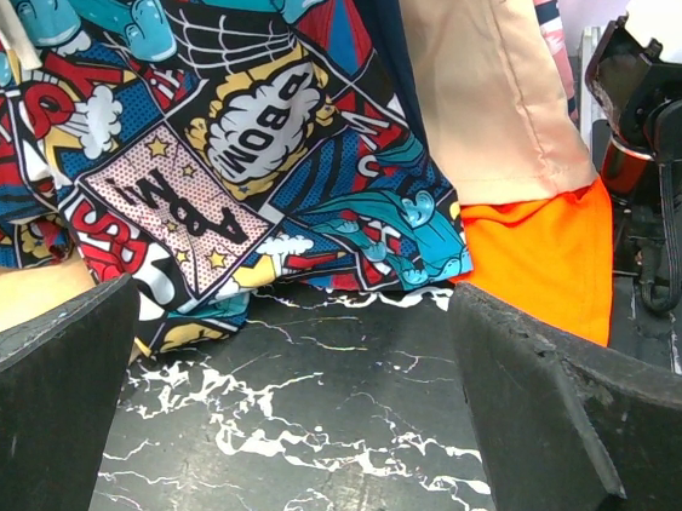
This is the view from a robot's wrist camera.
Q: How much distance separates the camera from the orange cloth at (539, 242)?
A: 0.431 metres
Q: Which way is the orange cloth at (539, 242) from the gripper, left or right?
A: right
